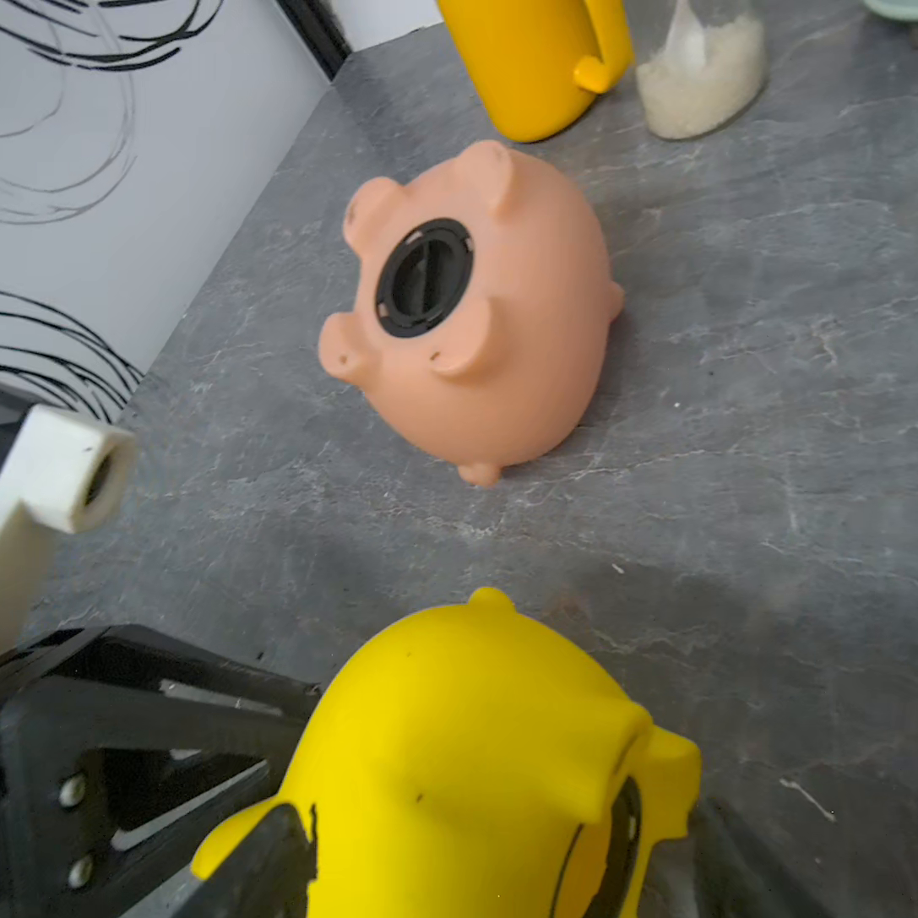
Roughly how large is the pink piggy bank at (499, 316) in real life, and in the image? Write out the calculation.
Real size ≈ 11.4 cm
Edges: (346, 212), (597, 384)
Apparent size = √((597 − 346)² + (384 − 212)²) = 304 px
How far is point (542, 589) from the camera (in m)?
0.237
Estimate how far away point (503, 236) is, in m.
0.189
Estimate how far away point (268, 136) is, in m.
0.628
